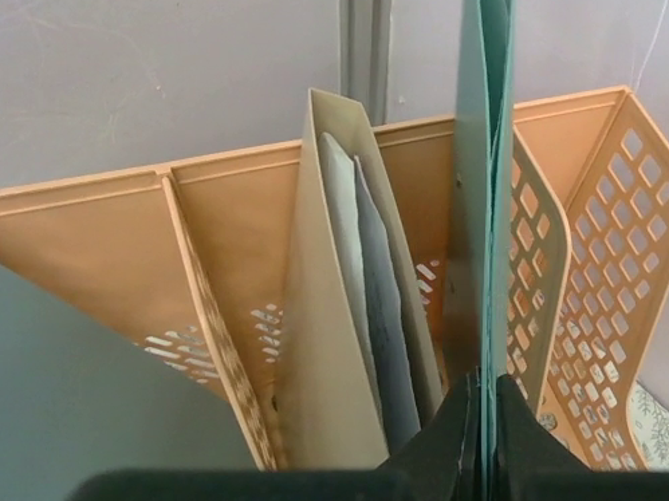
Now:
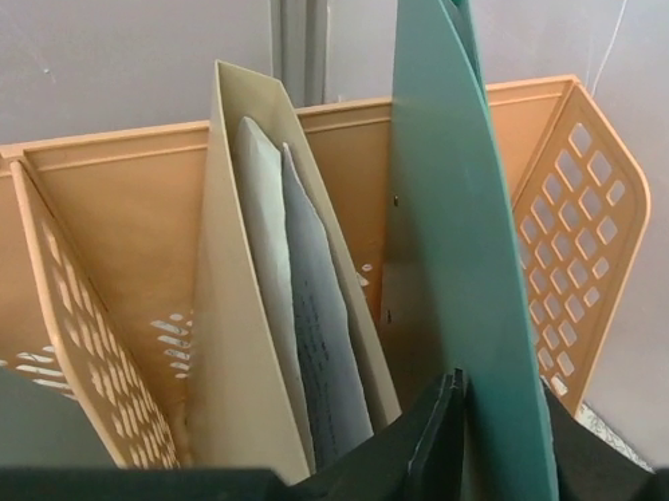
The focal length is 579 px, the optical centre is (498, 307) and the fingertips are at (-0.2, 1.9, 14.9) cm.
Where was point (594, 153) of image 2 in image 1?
[645, 156]
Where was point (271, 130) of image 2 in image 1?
[351, 146]
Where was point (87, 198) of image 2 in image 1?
[211, 206]
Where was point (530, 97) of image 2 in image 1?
[585, 107]
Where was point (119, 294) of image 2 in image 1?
[229, 287]
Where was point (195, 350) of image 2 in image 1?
[285, 337]
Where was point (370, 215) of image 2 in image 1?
[437, 218]
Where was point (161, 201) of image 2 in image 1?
[264, 208]
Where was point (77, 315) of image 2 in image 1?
[204, 305]
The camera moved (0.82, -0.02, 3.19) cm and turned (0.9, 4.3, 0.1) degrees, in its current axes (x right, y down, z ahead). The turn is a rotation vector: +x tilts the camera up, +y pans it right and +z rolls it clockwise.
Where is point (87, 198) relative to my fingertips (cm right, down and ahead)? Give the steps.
In image 1: (211, 206)
Lens distortion: small
Without the rotation = (211, 206) rotated by (-0.9, -4.3, -0.1) degrees = (155, 212)
Shift in x = 155 − 87 = 68 px
Pixels from centre = 155 − 498 = -343 px
Depth = (focal length × move right − pixels from centre × move ahead) ÷ shift = (579 × 0.82 − (-343) × 3.19) ÷ 68 = (474.78 − (-1094.17)) ÷ 68 = 1568.95 ÷ 68 = 23.1 cm
Right of the camera ≈ -16.6 cm
Down from the camera ≈ -4.4 cm
From the fingertips = (right, down, depth) − fingertips = (-16.6, -4.4, 23.1) − (-0.2, 1.9, 14.9) = (-16.4, -6.3, 8.2) cm
Would closing now pinch that exact spot? no
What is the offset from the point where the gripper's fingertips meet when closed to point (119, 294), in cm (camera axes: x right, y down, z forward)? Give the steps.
In image 1: (229, 287)
Lens distortion: small
Without the rotation = (229, 287) rotated by (-0.9, -4.3, -0.1) degrees = (174, 296)
Shift in x = 174 − 119 = 55 px
Pixels from centre = 174 − 498 = -324 px
Depth = (focal length × move right − pixels from centre × move ahead) ÷ shift = (579 × 0.82 − (-324) × 3.19) ÷ 55 = (474.78 − (-1033.56)) ÷ 55 = 1508.34 ÷ 55 = 27.4 cm
Right of the camera ≈ -18.2 cm
Down from the camera ≈ -0.7 cm
From the fingertips = (right, down, depth) − fingertips = (-18.2, -0.7, 27.4) − (-0.2, 1.9, 14.9) = (-18.0, -2.6, 12.5) cm
Would closing now pinch that exact spot? no
